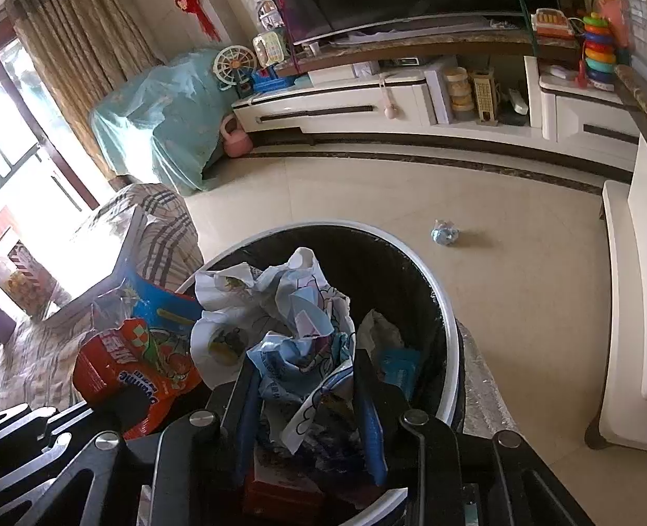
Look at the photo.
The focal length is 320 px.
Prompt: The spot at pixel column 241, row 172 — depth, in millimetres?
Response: The spot at pixel column 241, row 172 sits about 1659 millimetres away.

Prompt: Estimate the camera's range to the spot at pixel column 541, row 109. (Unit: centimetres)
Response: I'd say 80.0 centimetres.

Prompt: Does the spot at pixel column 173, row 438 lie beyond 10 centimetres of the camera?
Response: no

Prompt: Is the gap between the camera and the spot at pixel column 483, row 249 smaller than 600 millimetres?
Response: no

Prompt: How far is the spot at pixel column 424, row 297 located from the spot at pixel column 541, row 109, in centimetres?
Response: About 107.7 centimetres.

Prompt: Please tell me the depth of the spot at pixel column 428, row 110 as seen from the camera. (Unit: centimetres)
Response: Depth: 104.6 centimetres.

